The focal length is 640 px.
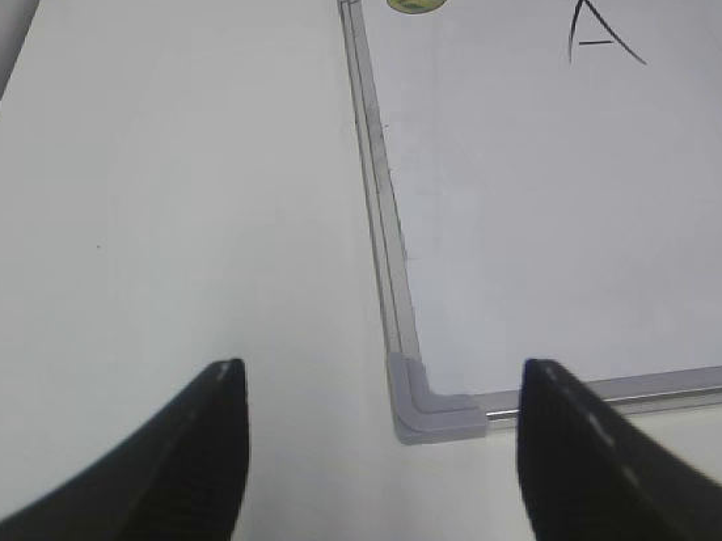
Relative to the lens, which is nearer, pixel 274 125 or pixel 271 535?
pixel 271 535

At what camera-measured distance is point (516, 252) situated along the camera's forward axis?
404 millimetres

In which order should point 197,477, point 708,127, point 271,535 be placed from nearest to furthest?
point 197,477, point 271,535, point 708,127

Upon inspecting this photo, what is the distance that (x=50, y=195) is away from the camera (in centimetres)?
46.9

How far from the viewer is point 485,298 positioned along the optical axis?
38.8 centimetres

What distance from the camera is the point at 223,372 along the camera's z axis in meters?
0.110

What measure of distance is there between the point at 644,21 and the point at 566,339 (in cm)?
30.8

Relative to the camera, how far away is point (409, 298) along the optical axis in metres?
0.392

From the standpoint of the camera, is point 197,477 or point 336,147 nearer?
point 197,477

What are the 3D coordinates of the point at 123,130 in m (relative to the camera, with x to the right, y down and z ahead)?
(-0.186, -0.110, 0.503)

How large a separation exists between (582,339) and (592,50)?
0.858 feet

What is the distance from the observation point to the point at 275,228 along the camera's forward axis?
0.435 meters

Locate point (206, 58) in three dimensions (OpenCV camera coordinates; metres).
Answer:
(-0.133, -0.182, 0.547)

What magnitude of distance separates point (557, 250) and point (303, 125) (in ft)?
0.698

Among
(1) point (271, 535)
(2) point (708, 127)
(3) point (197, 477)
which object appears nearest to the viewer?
(3) point (197, 477)

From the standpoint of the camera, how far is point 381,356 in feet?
1.229

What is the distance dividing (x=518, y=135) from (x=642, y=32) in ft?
0.512

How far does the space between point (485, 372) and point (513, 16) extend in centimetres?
33.1

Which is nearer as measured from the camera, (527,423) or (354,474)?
(527,423)

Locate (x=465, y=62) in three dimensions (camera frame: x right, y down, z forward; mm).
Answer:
(84, -167, 511)

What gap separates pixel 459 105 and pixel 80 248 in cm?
29.0

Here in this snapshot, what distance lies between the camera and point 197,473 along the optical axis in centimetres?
9.3

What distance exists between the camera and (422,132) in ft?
1.546
